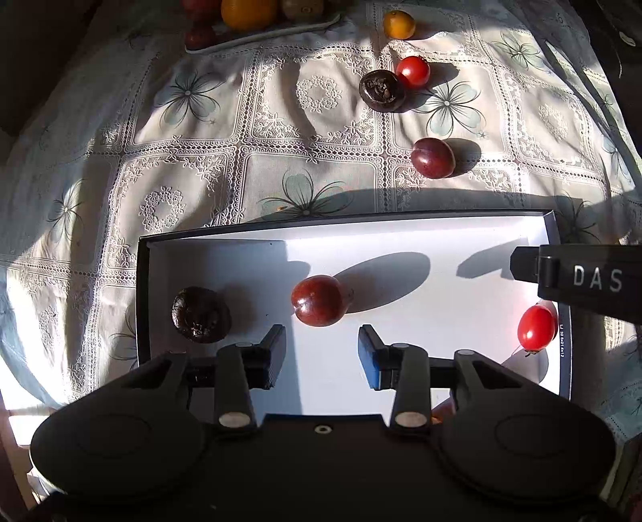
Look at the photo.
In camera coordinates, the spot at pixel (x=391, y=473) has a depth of 4.5 centimeters.
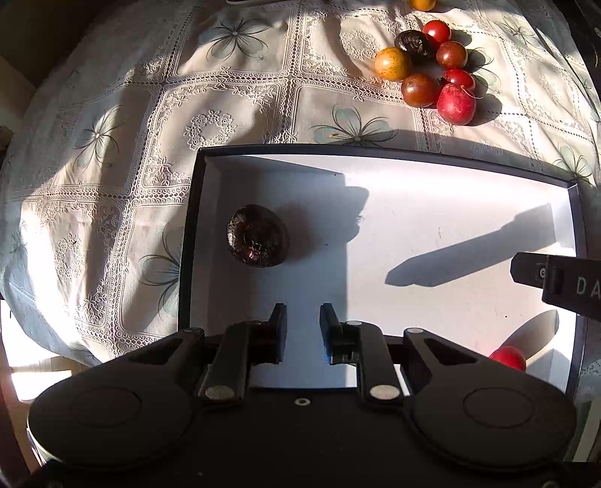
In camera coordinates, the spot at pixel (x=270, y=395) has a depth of 6.0 centimeters.
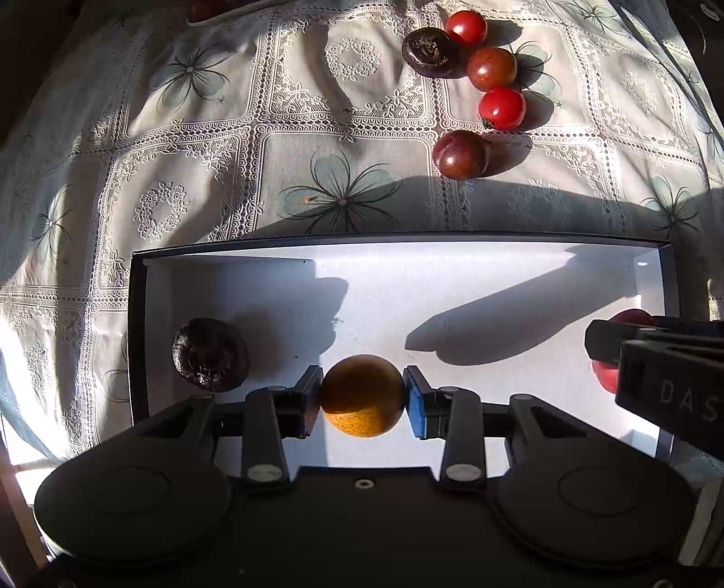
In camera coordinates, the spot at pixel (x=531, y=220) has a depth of 20.3 centimeters.
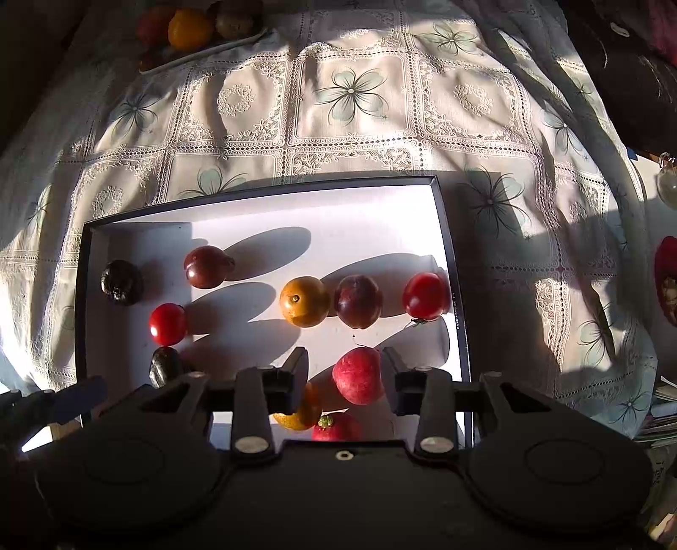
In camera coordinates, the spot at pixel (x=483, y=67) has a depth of 29.2 centimeters.
